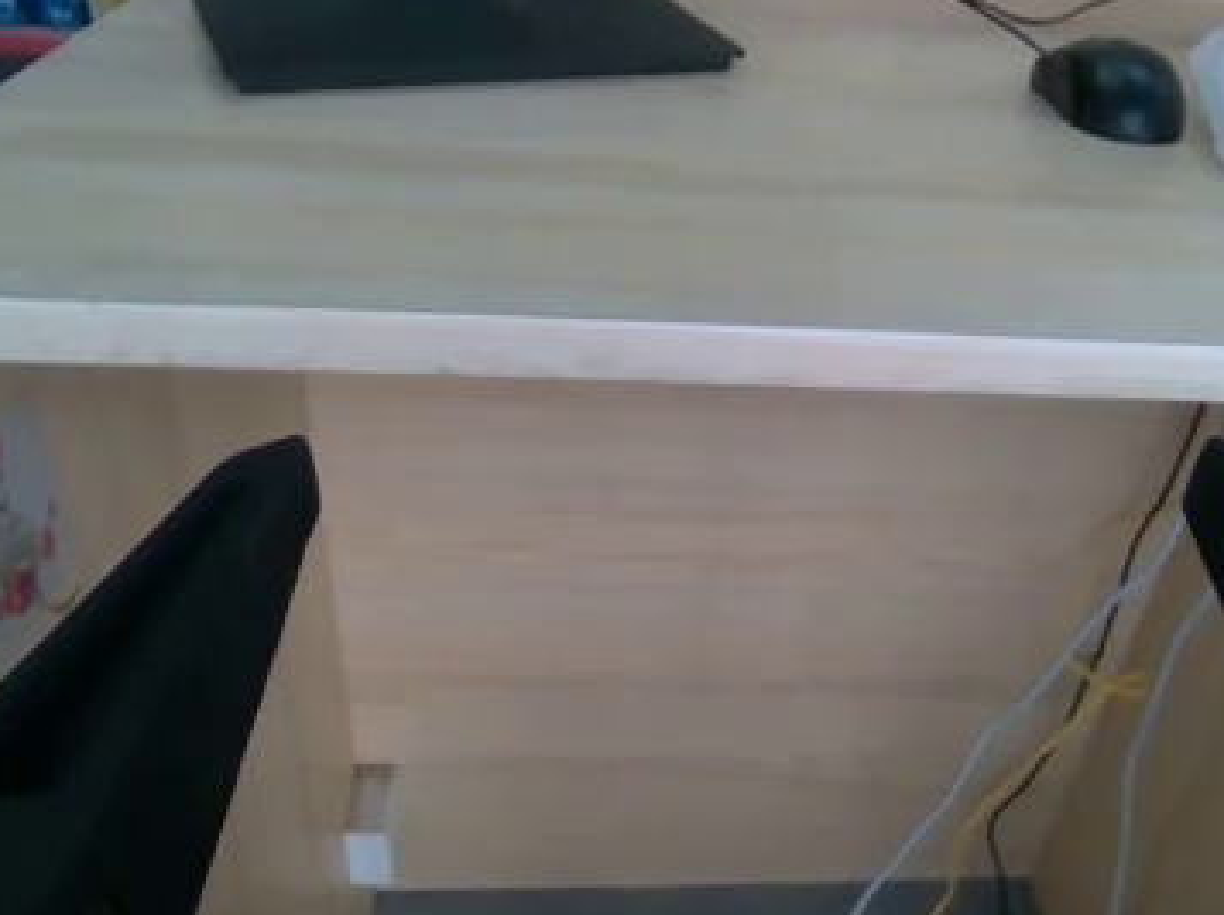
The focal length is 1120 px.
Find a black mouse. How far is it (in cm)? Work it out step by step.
Location: (1109, 83)
Edge pixels: (1033, 90), (1181, 90)
Span in the image = 1181 - 1033 = 148 px
Actual span ≈ 6.4 cm
Distance = focal length * actual span / span in the image = 1120 * 6.4 / 148 = 48.4 cm
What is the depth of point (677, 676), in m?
1.059
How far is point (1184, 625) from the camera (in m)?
0.974
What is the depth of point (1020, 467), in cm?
93.0
